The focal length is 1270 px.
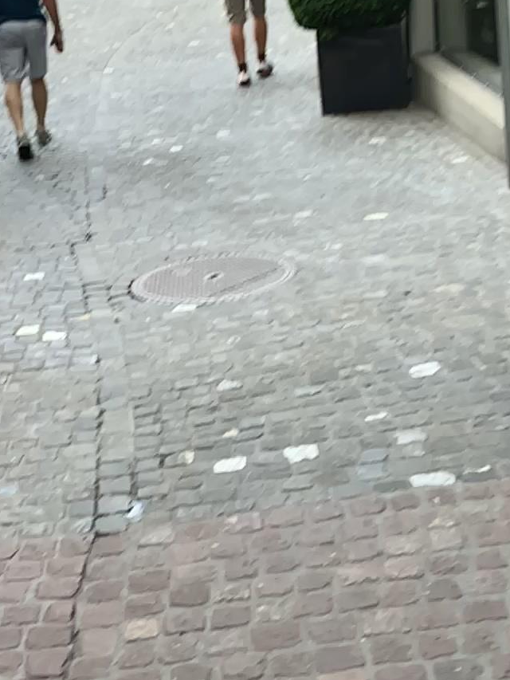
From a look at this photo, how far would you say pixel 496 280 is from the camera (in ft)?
16.0

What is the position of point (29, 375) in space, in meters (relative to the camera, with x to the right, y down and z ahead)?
(-0.80, 0.13, 4.57)

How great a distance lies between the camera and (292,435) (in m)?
3.95

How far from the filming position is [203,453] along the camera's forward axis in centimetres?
390

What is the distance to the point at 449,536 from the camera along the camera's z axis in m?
3.24

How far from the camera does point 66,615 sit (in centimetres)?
308

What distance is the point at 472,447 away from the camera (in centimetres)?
371

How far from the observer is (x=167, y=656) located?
288cm

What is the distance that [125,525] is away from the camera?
11.6 feet

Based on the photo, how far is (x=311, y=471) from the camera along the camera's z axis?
3711mm
